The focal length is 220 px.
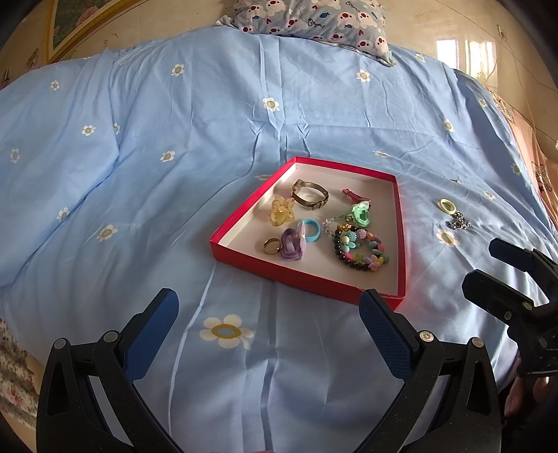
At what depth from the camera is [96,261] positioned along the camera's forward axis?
0.265 meters

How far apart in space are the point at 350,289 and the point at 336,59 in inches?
26.28

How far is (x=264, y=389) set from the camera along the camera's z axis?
12.7cm

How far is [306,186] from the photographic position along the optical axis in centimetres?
35.9

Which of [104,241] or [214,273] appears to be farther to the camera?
[104,241]

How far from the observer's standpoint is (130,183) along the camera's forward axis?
1.550 feet

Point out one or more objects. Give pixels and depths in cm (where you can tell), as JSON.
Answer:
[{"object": "shallow red box", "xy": [303, 280], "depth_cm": 19.7}, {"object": "metal watch", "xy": [309, 195], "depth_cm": 35.2}, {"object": "yellow ring", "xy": [447, 205]}, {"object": "dark chain", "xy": [457, 221]}, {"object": "blue ring", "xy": [311, 230]}, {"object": "beaded bracelet", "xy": [361, 249]}]

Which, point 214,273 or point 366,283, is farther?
point 214,273

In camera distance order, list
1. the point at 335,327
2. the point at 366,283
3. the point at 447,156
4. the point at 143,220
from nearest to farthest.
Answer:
the point at 335,327, the point at 366,283, the point at 143,220, the point at 447,156

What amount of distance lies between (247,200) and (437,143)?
618 millimetres

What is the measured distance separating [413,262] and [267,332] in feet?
0.618

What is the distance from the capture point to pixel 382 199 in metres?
0.331

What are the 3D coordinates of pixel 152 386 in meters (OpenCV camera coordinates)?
(-0.096, 0.129, 0.120)

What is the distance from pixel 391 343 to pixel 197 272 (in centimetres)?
20.5

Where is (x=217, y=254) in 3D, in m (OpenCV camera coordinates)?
(-0.059, 0.028, 0.237)

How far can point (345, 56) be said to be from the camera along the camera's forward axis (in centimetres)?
48.1

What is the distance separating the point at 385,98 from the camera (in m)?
0.504

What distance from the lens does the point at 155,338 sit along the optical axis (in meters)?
0.075
